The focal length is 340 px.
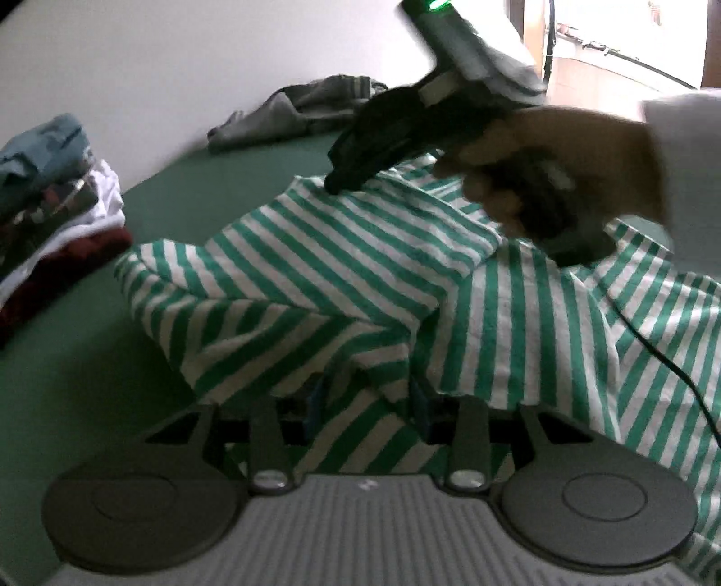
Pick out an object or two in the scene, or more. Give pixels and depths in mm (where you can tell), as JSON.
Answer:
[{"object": "green-and-white striped shirt", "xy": [361, 253], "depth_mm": 225}, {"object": "thin black cable", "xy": [684, 377]}, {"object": "green cover", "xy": [90, 361], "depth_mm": 205}]

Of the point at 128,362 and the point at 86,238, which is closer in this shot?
the point at 128,362

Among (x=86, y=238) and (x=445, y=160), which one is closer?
(x=445, y=160)

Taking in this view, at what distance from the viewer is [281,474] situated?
63mm

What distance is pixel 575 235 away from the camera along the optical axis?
15.2 cm

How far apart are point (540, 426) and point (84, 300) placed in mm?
391

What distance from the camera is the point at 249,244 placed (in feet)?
0.78

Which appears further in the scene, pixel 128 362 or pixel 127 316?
pixel 127 316

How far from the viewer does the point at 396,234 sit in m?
0.24

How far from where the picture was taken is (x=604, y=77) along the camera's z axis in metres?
1.57

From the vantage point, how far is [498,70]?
123mm

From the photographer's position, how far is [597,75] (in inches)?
62.81

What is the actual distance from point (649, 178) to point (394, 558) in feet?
0.61

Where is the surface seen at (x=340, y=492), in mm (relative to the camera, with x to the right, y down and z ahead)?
(-6, 38, 60)

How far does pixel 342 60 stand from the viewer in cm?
62.5

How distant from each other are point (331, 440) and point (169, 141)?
0.58 metres

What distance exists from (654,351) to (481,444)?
0.20 m

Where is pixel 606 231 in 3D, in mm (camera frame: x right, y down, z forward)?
(124, -38, 145)
